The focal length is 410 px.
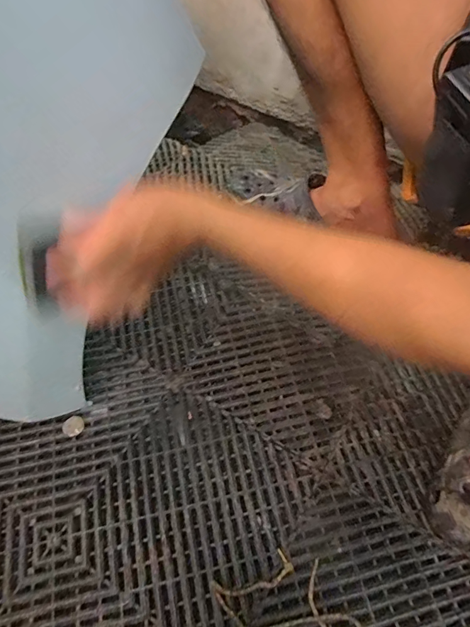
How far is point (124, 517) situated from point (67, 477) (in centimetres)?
7.7

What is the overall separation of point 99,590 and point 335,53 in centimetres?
56.1

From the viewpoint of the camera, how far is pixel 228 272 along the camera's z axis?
0.59 m

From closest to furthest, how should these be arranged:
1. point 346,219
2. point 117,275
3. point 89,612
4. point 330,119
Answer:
point 117,275 < point 89,612 < point 330,119 < point 346,219

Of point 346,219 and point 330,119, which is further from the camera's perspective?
point 346,219

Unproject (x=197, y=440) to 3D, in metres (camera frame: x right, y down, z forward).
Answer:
(-0.043, 0.147, 0.473)

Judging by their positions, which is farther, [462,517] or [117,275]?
[462,517]

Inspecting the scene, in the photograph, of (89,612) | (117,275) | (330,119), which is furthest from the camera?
(330,119)

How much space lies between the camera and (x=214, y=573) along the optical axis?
0.40m

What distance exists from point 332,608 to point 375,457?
15.5 centimetres

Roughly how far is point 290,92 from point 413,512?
69.6cm

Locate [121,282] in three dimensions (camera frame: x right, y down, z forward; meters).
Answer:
(-0.096, -0.026, 0.349)

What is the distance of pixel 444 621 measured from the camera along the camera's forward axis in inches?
14.93

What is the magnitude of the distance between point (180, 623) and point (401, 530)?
236 mm

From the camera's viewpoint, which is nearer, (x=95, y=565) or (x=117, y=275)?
(x=117, y=275)

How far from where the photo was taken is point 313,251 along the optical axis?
12.20 inches

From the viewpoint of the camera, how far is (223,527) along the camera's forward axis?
1.393 feet

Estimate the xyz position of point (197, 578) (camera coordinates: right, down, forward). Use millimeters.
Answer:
(-37, 259, 398)

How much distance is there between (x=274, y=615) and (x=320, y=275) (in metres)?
0.32

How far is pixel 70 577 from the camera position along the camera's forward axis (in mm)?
395

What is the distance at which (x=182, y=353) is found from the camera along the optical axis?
1.773 ft

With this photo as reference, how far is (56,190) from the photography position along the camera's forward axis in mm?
660

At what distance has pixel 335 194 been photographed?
0.52 meters
